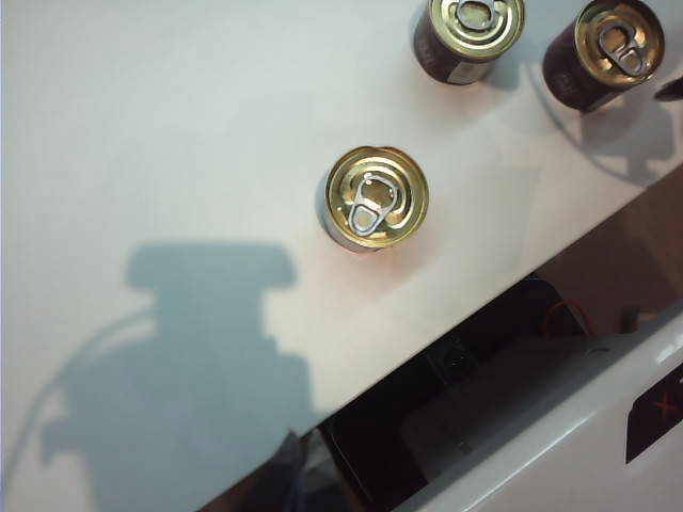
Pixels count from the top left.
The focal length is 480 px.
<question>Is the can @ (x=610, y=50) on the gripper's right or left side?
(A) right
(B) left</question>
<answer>A</answer>
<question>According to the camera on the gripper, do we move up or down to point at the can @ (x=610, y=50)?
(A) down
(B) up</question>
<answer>B</answer>
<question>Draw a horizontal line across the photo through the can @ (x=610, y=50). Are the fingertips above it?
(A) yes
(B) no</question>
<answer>B</answer>
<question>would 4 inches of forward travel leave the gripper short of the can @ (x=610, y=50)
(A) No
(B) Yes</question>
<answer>B</answer>
